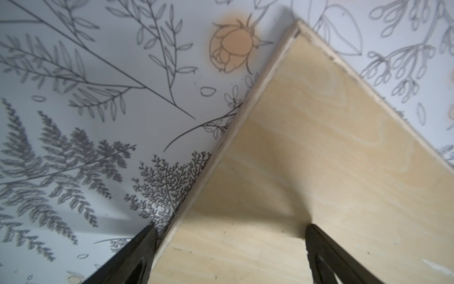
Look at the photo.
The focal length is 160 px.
Query: How far is the plywood board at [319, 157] from where the fingertips are in centimetres? Digits only.
Result: 6
